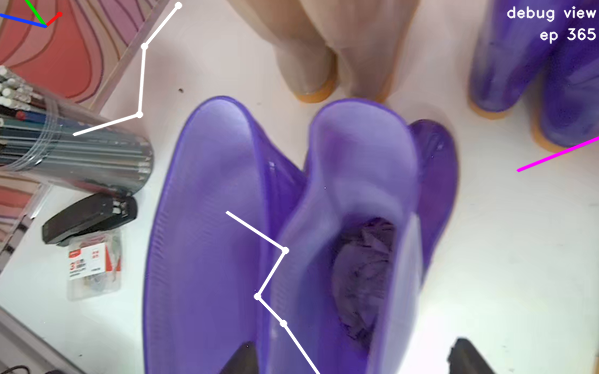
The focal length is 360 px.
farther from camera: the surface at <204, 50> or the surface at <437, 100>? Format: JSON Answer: {"result": "surface at <204, 50>"}
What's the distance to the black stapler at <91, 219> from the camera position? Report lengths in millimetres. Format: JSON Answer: {"result_mm": 472}
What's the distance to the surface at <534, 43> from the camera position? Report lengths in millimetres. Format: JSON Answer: {"result_mm": 256}
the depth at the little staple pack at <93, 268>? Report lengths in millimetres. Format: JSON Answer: {"result_mm": 477}
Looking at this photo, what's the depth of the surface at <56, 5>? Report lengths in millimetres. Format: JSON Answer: {"result_mm": 527}
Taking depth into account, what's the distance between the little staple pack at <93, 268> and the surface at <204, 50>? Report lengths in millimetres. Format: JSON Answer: {"result_mm": 294}
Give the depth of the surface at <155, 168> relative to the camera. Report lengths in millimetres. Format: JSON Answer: {"result_mm": 514}
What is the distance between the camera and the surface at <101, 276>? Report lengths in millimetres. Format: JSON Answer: {"result_mm": 479}
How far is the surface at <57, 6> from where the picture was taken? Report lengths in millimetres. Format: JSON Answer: {"result_mm": 529}
